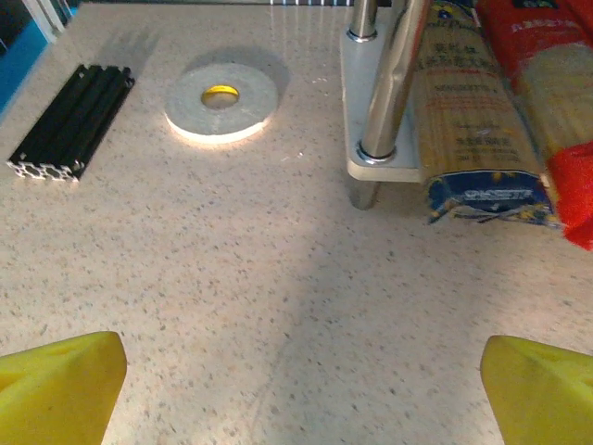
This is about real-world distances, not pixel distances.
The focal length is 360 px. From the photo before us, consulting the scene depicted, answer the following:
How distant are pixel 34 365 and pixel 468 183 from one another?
0.730 feet

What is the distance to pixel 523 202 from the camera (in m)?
0.215

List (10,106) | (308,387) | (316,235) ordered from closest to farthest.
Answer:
(308,387) < (316,235) < (10,106)

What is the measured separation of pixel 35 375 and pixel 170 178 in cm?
28.7

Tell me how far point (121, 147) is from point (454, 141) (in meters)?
0.306

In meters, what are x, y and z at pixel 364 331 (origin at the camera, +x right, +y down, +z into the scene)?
(0.049, 0.079, 0.261)

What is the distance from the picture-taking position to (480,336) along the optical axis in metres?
0.260

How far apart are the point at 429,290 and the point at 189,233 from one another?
0.200 metres

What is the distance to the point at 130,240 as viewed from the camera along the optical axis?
0.988 feet

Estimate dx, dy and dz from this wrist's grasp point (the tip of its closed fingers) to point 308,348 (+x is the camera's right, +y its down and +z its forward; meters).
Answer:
(0.007, 0.055, 0.161)

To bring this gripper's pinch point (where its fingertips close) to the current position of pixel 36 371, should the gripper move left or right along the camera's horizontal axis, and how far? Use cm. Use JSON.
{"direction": "left", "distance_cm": 5.2}

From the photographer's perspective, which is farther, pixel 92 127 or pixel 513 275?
pixel 92 127

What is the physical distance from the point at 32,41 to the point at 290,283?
0.513 meters

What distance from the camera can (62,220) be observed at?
31.2 centimetres

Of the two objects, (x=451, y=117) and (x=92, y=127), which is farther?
(x=92, y=127)

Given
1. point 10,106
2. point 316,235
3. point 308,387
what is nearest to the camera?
point 308,387

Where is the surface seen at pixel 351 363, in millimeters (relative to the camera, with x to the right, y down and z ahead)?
(38, 98, 249)

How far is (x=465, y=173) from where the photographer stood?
0.734 ft

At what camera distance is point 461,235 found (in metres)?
0.307

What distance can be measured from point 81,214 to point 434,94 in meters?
0.309

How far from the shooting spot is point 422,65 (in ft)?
0.946

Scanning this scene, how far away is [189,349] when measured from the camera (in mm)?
253

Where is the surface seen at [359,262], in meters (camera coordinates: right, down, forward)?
(0.051, 0.033, 0.291)

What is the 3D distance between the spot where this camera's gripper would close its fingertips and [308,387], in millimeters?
166

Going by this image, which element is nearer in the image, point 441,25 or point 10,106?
point 441,25

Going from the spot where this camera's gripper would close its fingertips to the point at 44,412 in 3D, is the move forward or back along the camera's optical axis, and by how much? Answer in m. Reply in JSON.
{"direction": "back", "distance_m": 0.026}

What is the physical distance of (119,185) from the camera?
1.093 ft
